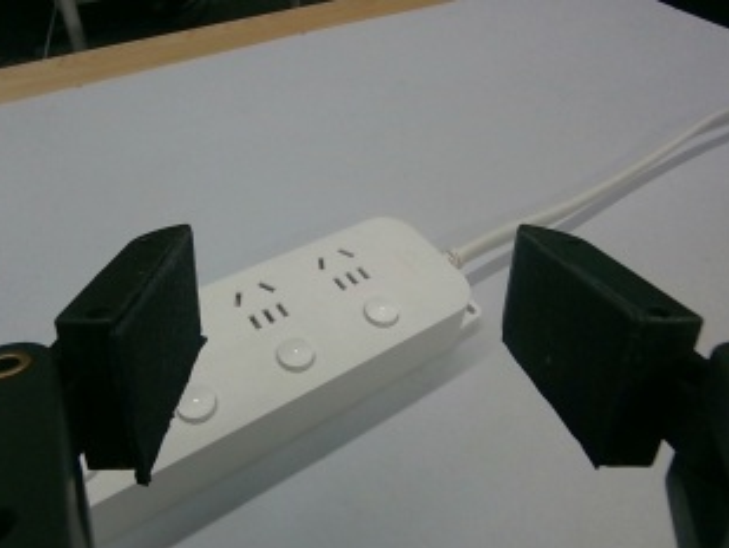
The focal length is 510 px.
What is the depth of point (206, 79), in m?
0.420
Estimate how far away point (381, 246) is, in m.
0.245
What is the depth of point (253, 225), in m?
0.299
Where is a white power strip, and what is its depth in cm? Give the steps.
Pixel: (345, 312)
Edge pixels: (210, 286), (296, 436)
Size in pixels = sqrt((296 - 210)^2 + (436 - 286)^2) = 173 px
Actual size ≈ 7.3 cm
Depth = focal length * actual size / size in pixels = 510 * 7.3 / 173 = 21.5 cm
